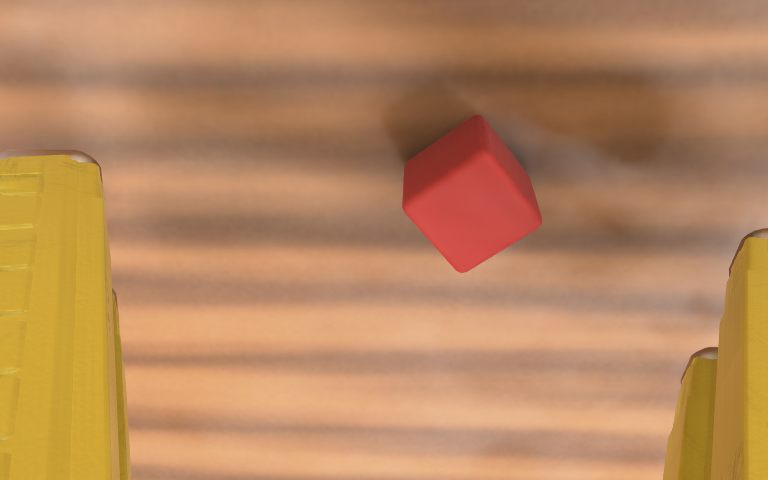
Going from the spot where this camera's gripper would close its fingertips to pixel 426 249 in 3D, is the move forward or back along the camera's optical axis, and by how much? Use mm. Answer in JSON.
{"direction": "forward", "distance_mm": 28}

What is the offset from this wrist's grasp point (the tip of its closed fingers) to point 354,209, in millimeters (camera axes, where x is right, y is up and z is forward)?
(-13, 15, 23)

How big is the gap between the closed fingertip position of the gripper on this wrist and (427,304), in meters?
0.038

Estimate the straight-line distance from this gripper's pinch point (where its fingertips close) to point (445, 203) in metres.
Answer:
0.017

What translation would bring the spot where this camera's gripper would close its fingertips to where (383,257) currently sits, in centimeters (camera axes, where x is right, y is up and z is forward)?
(-0.6, 0.4, 3.0)

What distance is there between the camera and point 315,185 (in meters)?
0.166

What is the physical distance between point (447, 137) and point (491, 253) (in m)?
0.028

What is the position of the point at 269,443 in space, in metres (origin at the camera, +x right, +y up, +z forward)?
(-0.035, -0.062, 0.213)

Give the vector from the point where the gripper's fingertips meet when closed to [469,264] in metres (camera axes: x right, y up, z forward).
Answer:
(0.013, 0.003, 0.003)

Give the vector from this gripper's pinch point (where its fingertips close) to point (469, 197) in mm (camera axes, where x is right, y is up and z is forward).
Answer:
(11, 17, -5)

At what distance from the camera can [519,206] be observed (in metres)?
0.142

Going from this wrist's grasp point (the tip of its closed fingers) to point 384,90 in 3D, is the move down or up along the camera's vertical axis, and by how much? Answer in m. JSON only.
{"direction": "up", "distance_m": 0.041}

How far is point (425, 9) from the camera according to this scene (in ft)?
0.471

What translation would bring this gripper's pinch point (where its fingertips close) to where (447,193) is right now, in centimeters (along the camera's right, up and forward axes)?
(0.7, 1.7, -0.5)

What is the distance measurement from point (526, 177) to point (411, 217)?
3.0 centimetres

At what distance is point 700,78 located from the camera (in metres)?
0.149

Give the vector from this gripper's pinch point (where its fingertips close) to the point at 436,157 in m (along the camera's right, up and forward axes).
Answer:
(0.005, 0.026, 0.003)

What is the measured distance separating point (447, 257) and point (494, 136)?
1.11 inches

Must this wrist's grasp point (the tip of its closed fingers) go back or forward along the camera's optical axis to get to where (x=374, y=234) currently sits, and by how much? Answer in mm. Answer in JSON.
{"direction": "forward", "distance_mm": 26}

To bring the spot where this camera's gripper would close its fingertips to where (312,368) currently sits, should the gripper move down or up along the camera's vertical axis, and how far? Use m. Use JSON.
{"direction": "down", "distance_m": 0.028}
